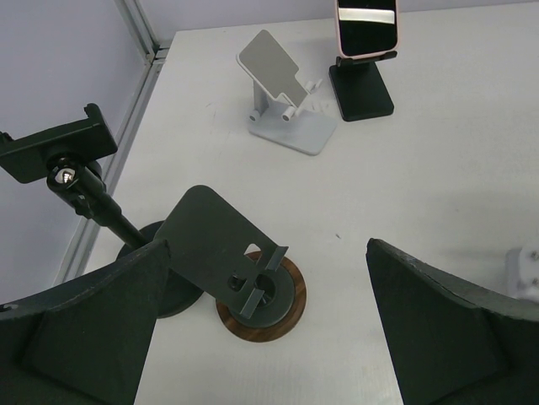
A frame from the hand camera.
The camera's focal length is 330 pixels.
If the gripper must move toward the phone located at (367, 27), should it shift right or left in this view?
Right
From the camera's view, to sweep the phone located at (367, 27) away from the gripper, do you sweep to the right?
Yes
